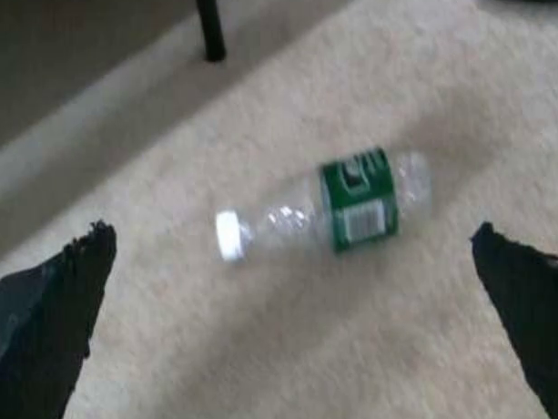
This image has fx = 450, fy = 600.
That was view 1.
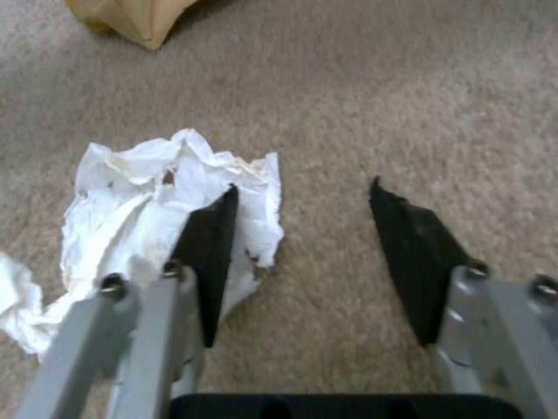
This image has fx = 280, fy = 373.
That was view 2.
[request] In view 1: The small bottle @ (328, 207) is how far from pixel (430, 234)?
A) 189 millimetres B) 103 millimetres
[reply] B
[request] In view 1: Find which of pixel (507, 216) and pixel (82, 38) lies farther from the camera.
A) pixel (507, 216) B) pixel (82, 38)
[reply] B
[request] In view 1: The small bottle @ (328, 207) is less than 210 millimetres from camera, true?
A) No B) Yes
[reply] A
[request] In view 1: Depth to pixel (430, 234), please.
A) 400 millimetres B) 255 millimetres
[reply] A
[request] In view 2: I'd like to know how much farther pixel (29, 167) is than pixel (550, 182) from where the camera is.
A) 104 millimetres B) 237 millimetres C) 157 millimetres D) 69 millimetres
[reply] D
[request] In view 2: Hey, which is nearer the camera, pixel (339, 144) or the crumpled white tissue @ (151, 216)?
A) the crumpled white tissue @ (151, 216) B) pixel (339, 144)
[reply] A
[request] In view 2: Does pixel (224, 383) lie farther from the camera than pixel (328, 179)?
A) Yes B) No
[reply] B
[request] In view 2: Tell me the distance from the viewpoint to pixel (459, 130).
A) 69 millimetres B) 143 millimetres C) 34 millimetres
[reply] B
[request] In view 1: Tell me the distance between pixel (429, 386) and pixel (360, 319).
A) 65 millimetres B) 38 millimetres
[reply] A
